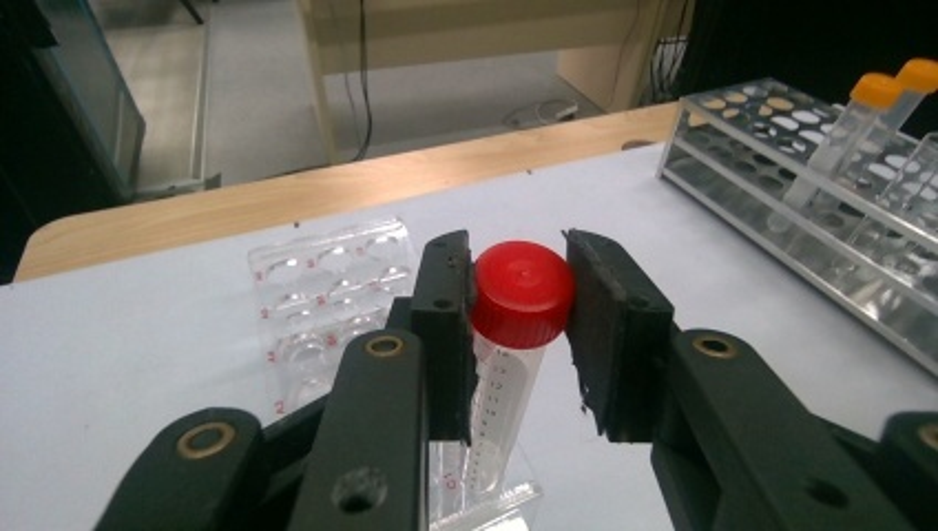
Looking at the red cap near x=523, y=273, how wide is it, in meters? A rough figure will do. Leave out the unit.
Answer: 0.02
